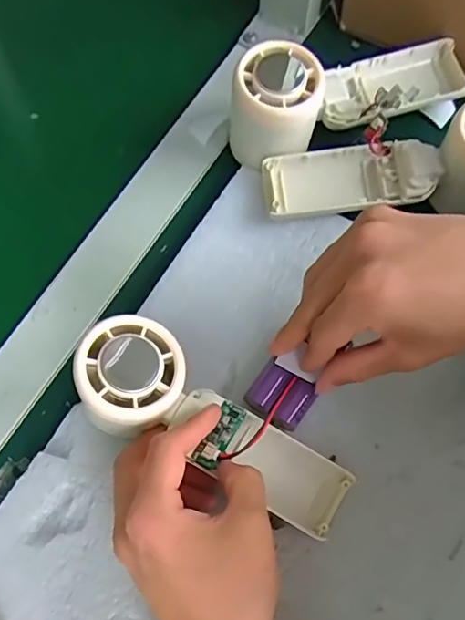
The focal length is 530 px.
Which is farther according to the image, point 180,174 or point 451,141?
point 180,174

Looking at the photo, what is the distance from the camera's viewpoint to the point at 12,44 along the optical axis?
0.76 metres

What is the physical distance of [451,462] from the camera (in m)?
0.30

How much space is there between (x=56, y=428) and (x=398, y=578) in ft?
0.73

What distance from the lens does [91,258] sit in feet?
1.21

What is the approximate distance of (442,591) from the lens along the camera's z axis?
0.27 metres

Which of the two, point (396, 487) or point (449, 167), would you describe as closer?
point (396, 487)

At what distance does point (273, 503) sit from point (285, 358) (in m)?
0.09

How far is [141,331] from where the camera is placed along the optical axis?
0.904 feet

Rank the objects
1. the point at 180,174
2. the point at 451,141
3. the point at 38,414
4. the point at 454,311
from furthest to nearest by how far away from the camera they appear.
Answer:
the point at 180,174 > the point at 451,141 > the point at 38,414 > the point at 454,311

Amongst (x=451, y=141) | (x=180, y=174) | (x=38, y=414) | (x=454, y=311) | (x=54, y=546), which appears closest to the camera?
(x=454, y=311)

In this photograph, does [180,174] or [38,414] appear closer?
[38,414]

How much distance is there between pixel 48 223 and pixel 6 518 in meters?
0.65

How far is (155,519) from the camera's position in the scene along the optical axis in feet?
0.71

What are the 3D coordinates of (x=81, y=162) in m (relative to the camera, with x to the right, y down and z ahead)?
(-0.220, -0.190, 0.832)

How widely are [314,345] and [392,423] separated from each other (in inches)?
3.06

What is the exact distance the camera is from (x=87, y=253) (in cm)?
36.9

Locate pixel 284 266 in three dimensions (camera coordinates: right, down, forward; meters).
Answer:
(0.033, -0.020, 0.356)

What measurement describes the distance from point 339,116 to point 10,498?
1.044 feet

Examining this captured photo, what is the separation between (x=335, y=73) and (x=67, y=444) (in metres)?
0.30

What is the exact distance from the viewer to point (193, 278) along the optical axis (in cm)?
35.3

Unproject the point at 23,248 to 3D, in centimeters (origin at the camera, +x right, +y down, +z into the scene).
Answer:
(-32.5, -7.6, 85.3)

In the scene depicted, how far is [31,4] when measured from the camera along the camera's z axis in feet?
2.35
